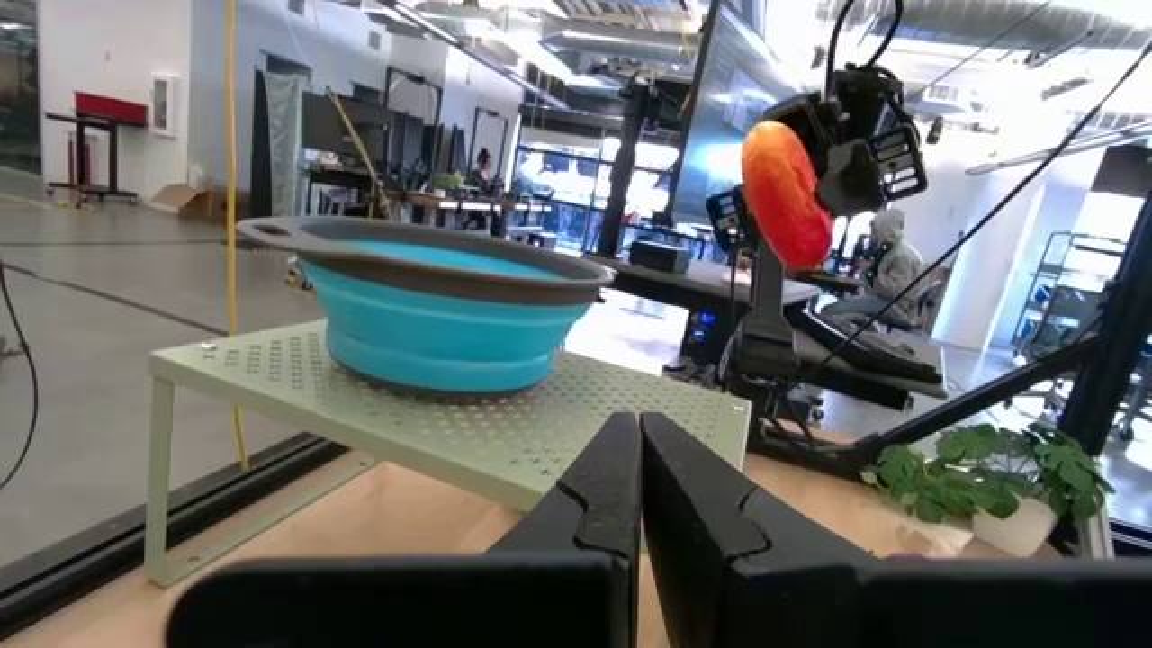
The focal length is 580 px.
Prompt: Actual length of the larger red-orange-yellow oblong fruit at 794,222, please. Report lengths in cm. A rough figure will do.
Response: Around 12 centimetres

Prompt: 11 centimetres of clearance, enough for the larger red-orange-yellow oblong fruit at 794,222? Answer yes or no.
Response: Yes

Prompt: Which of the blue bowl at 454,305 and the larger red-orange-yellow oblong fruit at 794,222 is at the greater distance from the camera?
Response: The larger red-orange-yellow oblong fruit

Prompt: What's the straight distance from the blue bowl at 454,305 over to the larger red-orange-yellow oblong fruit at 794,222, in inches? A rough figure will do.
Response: Around 11 inches

